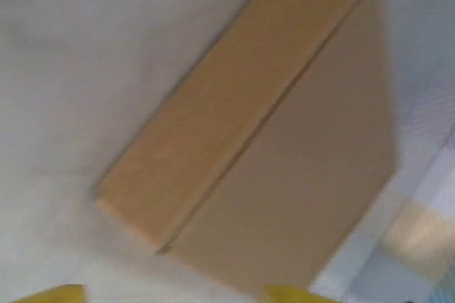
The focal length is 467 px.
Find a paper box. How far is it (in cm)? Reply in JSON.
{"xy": [261, 133], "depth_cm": 17.9}
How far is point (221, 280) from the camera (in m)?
0.220
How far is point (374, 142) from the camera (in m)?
0.278
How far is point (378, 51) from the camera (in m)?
0.217
